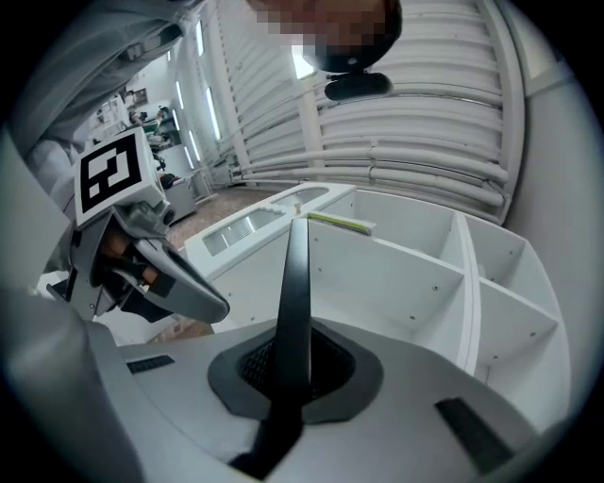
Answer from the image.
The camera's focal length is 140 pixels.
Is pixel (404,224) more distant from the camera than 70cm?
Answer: no
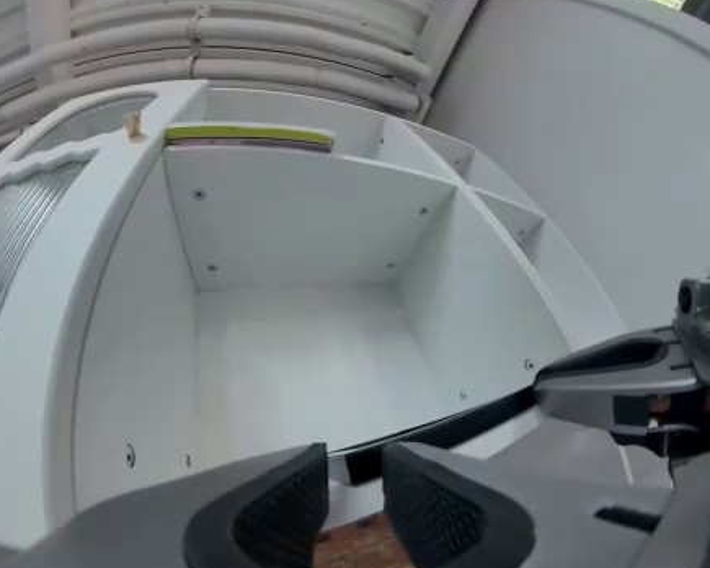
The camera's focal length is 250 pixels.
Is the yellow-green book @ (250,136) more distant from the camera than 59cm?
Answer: no
